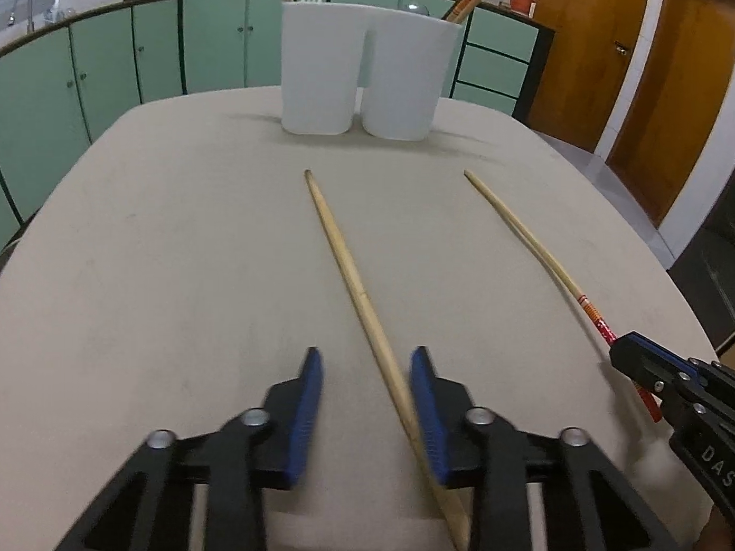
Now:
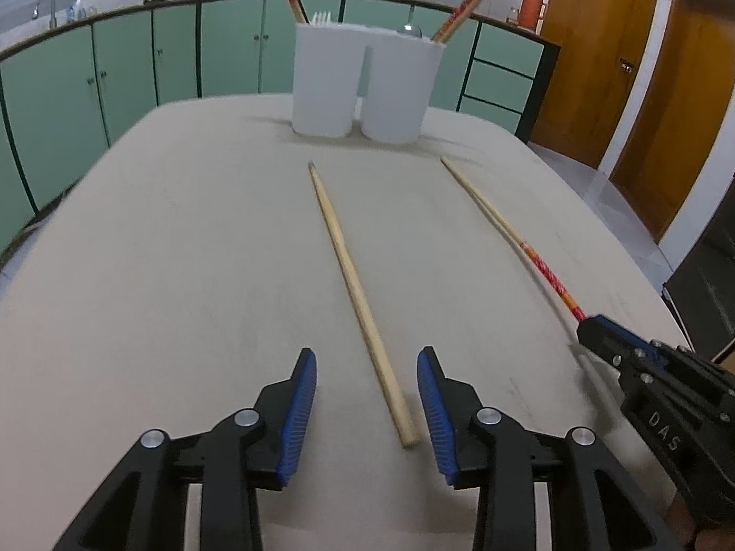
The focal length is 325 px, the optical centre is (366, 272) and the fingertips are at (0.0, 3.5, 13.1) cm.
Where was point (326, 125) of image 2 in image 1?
[321, 121]
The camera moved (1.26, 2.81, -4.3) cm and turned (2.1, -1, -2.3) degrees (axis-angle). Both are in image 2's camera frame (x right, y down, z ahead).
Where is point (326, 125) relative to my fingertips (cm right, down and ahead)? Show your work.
In image 1: (321, 121)
Lens distortion: small
Corrected for the turn = (321, 121) rotated by (-2.1, 1, 2.3) degrees = (333, 134)
Shift in y = 134 - 125 = 9 px, too small to triangulate
Estimated depth ≈ 31.6 cm
Right of the camera ≈ -4.3 cm
Down from the camera ≈ -15.6 cm
From the fingertips = (right, down, depth) - fingertips = (-4.3, -15.6, 31.6) - (0.0, 3.5, 13.1) = (-4.3, -19.1, 18.5) cm
If I closed now, would that point be between the fingertips? no
